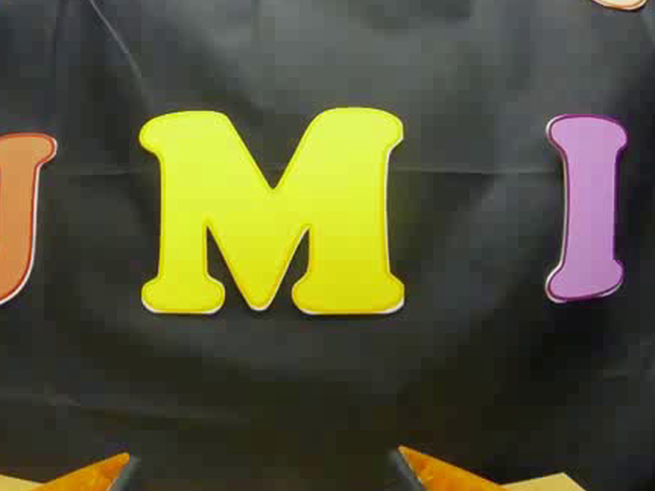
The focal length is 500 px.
What distance separates point (73, 218) from the camera in mm? Leave out the unit.
=> 554
Depth estimate for point (525, 145), please. In mm, please. Leave out the unit.
=> 625
Please determine how far apart point (397, 14) and point (525, 145) are. In mm, please. Leave out the unit.
=> 275
Would you say point (477, 198) lies more than 290 millimetres from where the camera is? Reply YES or NO.
=> YES.
Give the depth of point (368, 91) relative to the camera. In mm, please. Leave out the unit.
=> 603
What's the distance from my viewpoint to point (67, 291) in mm? Leave out the unit.
=> 552
